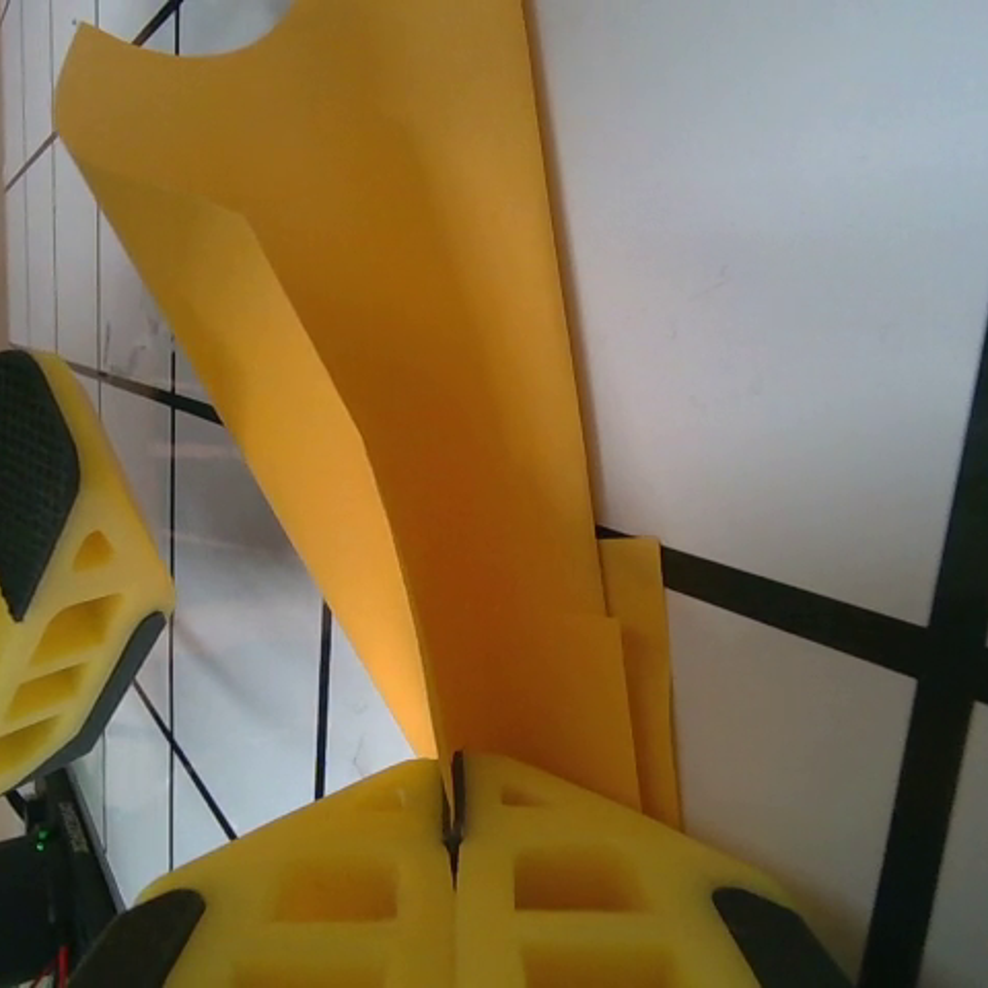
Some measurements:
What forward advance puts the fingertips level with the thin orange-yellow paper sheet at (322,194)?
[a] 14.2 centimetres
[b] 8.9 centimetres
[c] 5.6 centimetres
c
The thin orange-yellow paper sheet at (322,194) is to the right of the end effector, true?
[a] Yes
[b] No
b
